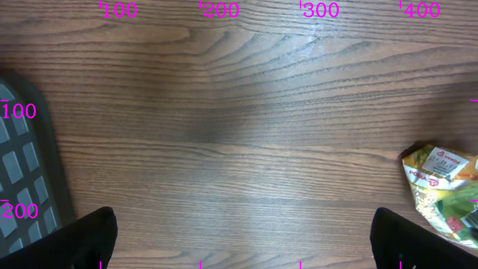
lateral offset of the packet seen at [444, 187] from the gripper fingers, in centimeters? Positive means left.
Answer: -22
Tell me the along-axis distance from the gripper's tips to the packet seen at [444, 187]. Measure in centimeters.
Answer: 13
